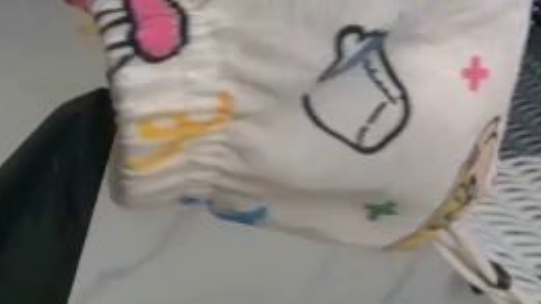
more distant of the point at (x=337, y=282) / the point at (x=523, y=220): point at (x=337, y=282)
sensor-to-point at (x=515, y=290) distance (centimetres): 24
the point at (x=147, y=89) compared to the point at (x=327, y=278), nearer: point at (x=147, y=89)
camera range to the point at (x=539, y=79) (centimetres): 51
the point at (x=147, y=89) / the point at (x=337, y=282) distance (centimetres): 85
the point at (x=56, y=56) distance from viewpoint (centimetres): 65
